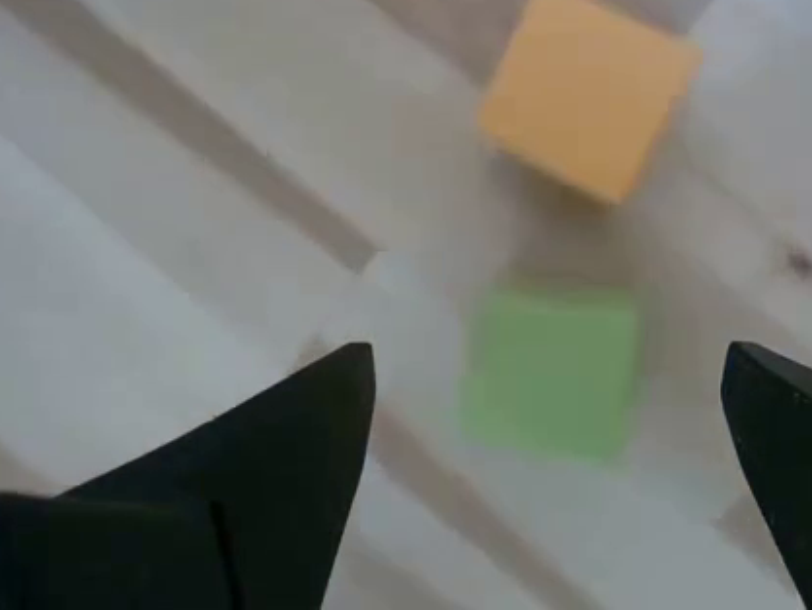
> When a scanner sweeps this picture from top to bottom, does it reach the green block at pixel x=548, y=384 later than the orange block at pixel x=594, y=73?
yes
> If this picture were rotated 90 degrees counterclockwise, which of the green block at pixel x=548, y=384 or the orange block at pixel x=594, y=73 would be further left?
the orange block
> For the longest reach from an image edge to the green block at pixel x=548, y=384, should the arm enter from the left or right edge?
left
